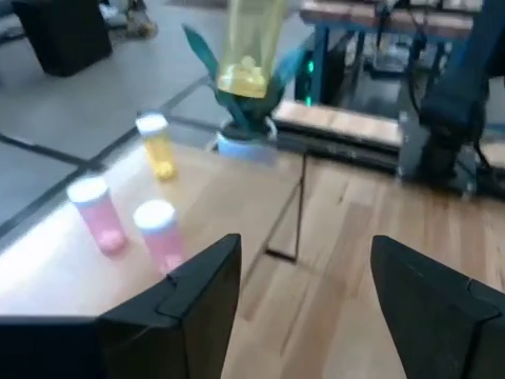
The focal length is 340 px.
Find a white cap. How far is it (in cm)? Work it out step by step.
Position in the image: (155, 216)
Endpoints: (134, 215), (175, 215)
Size in the image = 175 − 134 = 41 px
Physical size ≈ 2.7 cm
Distance from the camera = focal length × physical size ÷ size in the image = 340 × 2.7 ÷ 41 = 22.4 cm
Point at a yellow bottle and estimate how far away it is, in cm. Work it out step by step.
Position in the image: (149, 122)
Endpoints: (148, 113), (171, 178)
Size in the image = √((171 − 148)² + (178 − 113)²) = 69 px
Physical size ≈ 6.9 cm
Distance from the camera = focal length × physical size ÷ size in the image = 340 × 6.9 ÷ 69 = 34.0 cm
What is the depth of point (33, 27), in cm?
260.7
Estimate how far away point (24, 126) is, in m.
2.282
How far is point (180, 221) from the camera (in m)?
0.310
